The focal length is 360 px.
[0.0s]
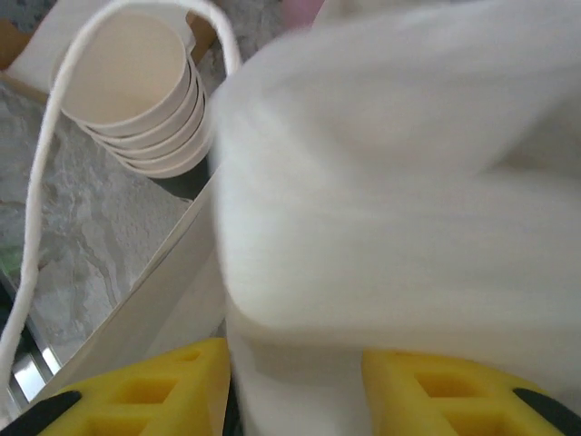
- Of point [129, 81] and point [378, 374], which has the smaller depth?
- Point [378, 374].
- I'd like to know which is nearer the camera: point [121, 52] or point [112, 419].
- Point [112, 419].
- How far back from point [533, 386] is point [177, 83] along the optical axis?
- 150mm.
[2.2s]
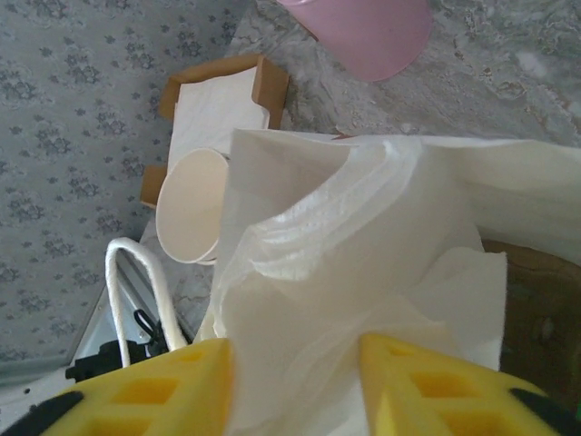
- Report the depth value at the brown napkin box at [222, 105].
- 506mm.
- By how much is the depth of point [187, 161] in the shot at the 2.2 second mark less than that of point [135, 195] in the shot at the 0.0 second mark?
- 106mm.
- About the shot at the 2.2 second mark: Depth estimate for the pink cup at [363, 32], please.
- 322mm.
